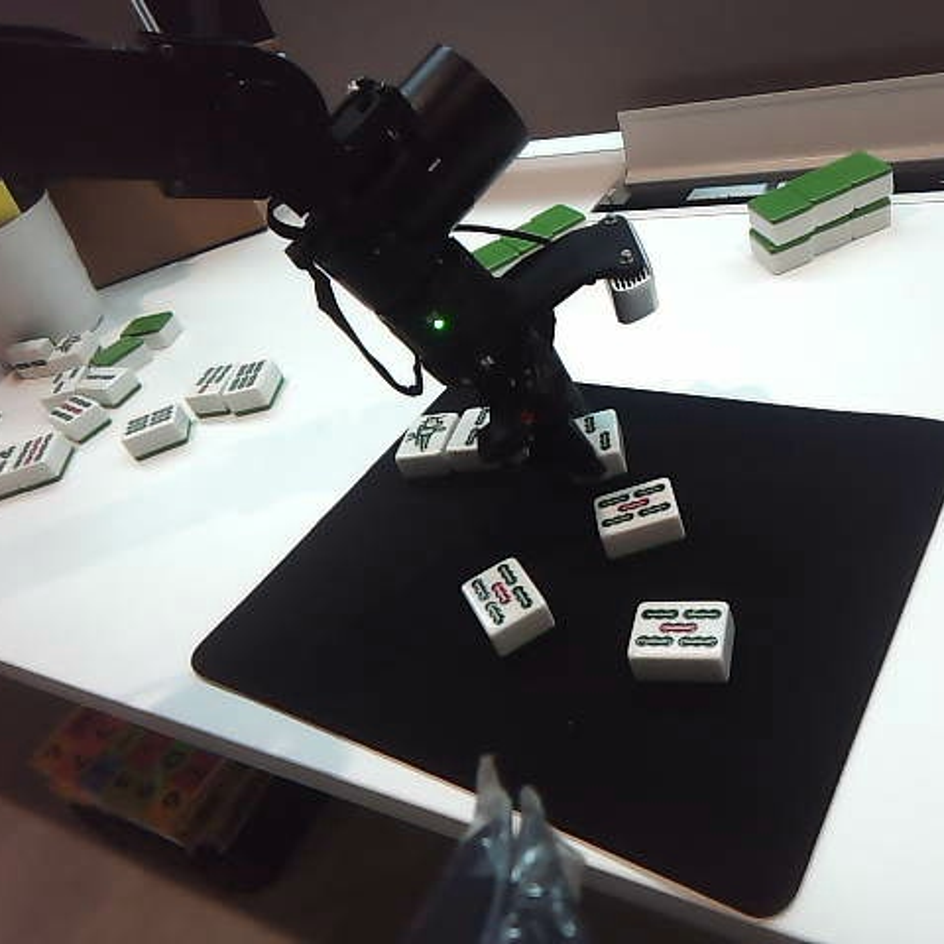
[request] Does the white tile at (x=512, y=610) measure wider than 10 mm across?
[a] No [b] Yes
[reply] b
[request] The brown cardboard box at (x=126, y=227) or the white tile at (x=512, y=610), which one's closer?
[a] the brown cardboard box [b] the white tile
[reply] b
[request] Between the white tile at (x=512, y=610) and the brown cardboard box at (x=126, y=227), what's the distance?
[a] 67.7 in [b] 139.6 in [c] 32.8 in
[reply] c
